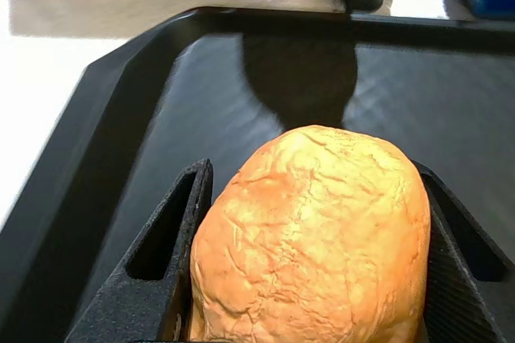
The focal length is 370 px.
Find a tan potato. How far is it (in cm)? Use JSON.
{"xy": [309, 249], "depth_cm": 7.9}
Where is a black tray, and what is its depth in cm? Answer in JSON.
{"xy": [498, 99], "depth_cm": 19.5}
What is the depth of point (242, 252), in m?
0.082
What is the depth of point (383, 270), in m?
0.081
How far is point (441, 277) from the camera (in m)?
0.090
